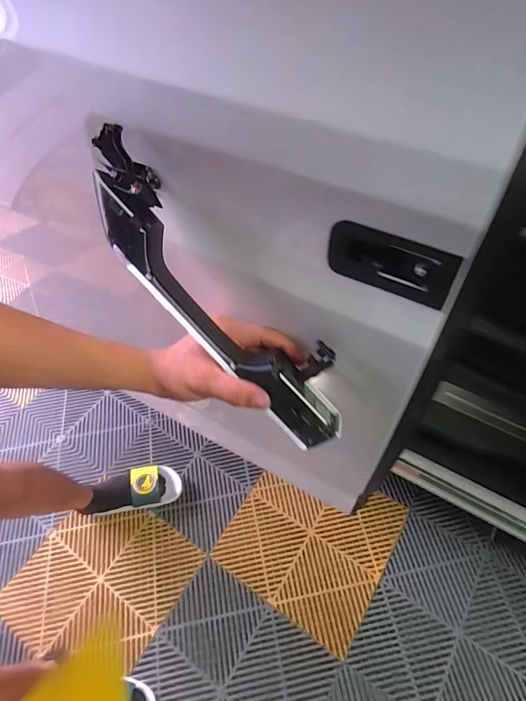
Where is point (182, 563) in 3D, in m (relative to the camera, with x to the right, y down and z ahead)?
(-0.211, 0.560, 1.027)

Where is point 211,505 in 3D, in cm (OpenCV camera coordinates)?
(-14.5, 44.1, 111.2)

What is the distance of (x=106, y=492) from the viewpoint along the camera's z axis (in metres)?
1.077

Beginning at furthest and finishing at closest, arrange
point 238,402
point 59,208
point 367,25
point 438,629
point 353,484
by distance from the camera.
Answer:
point 438,629 → point 59,208 → point 353,484 → point 367,25 → point 238,402

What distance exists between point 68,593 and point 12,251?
94.4 cm

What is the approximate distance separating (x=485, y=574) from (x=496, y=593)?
0.133 ft

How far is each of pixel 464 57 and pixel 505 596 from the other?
1.109 m

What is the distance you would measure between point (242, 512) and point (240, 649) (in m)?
0.306

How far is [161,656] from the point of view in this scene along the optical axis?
909 millimetres

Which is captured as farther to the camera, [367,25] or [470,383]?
[470,383]

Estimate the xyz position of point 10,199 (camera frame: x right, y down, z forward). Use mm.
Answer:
(-589, -352, 914)

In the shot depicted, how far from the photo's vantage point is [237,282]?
350 mm

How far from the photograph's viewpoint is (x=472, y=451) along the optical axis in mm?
800

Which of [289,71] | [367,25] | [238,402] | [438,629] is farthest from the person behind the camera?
[438,629]

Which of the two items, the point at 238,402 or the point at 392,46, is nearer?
the point at 238,402

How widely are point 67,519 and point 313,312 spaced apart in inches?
42.96

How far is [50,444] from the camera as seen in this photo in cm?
122.6

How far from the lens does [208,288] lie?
37.3cm

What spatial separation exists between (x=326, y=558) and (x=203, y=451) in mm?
454

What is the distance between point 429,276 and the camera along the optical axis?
0.857ft

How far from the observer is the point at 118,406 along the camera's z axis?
1308 millimetres

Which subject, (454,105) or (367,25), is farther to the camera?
(454,105)

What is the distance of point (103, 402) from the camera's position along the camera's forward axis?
131.7cm
